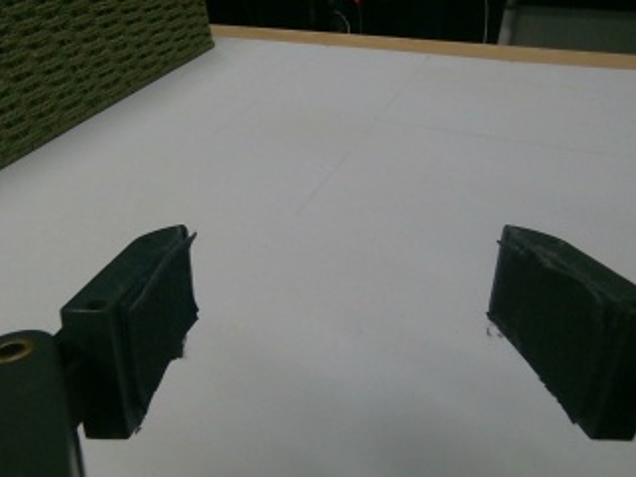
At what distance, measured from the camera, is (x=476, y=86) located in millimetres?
384

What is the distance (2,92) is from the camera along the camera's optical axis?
33.1cm

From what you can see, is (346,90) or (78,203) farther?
(346,90)

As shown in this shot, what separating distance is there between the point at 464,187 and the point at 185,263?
0.741 ft

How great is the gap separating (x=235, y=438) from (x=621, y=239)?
22.1cm

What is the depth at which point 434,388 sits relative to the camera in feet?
0.590

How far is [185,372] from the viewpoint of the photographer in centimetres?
19.4

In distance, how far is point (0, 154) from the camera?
1.116 feet

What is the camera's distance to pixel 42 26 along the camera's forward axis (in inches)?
13.59

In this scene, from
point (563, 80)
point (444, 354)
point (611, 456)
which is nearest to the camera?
point (611, 456)

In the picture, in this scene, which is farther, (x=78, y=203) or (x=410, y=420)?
(x=78, y=203)

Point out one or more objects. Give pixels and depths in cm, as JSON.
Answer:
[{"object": "table", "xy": [404, 158], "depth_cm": 30.9}]

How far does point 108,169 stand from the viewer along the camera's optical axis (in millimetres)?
331

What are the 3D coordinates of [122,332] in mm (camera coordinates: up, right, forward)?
(-15, -31, 68)

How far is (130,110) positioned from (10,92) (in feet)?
0.319

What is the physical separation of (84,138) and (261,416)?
0.314 m

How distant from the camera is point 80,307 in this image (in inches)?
2.60

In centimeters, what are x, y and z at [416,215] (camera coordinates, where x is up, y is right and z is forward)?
(1.4, 5.9, 26.2)
